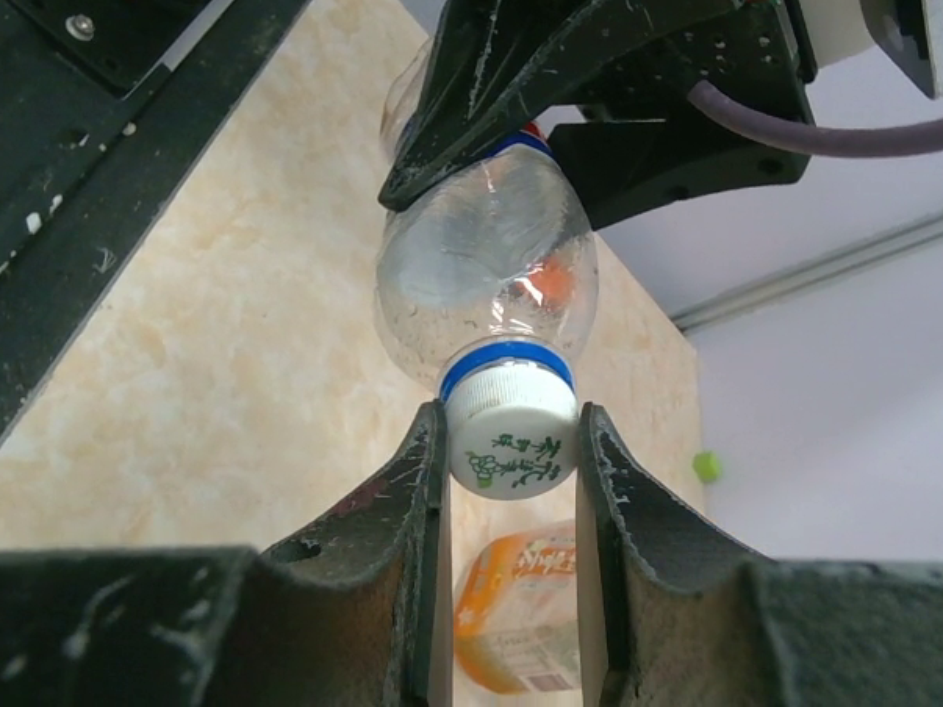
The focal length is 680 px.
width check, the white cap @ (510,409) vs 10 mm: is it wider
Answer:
Yes
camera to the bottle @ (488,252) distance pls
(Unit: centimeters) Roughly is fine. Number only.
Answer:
18
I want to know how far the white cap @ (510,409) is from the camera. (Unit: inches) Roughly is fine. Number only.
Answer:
5
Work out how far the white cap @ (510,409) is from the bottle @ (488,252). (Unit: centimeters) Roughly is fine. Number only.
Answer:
6
